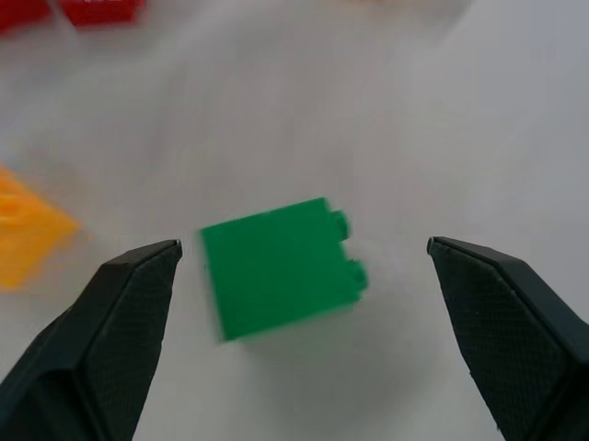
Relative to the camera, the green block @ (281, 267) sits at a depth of 10.0 cm.
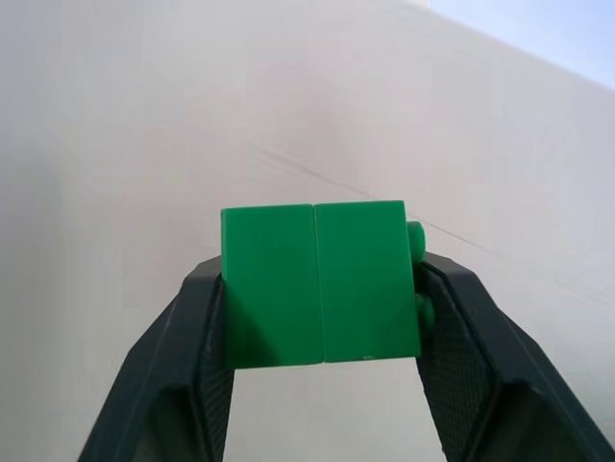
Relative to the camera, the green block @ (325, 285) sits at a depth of 7.8 cm.
